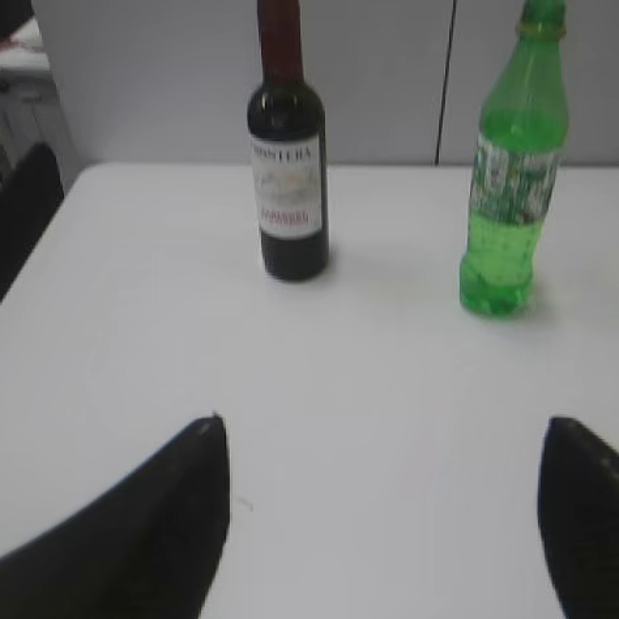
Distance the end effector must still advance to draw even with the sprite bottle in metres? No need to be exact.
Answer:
0.35
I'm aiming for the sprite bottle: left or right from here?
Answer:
right
